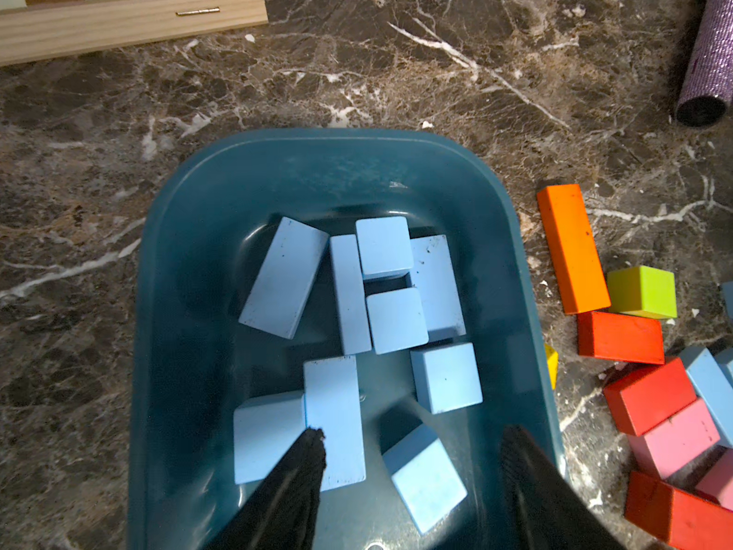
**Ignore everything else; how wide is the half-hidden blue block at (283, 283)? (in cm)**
Around 2.9 centimetres, I'd say.

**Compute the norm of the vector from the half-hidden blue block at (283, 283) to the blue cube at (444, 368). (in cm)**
It's about 9.9 centimetres.

